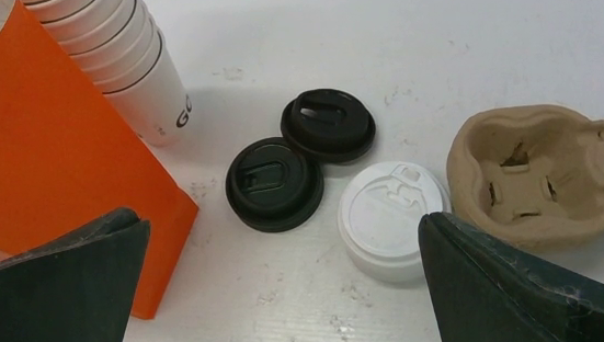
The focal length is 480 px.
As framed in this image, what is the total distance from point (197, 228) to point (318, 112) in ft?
0.515

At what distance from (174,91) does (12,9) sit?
22.5 cm

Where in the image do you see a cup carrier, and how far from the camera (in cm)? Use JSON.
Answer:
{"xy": [601, 162], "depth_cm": 33.3}

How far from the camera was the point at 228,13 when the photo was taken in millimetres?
570

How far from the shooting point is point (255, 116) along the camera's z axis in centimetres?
49.4

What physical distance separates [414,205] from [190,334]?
21.6 centimetres

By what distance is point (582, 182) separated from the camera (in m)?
0.341

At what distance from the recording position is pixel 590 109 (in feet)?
1.423

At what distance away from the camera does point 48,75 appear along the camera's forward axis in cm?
25.3

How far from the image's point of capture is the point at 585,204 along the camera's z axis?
0.339 m

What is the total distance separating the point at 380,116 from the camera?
468 mm

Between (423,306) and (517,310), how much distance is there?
0.310 m

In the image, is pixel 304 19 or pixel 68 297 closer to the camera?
pixel 68 297

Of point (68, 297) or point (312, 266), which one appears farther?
point (312, 266)

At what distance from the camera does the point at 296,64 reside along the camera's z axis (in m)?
0.517

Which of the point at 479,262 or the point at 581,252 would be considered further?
the point at 581,252

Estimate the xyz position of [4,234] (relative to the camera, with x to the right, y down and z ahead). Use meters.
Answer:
(-0.157, 0.033, 0.246)

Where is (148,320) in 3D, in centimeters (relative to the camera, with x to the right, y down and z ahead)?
(-13.4, 13.1, 41.5)
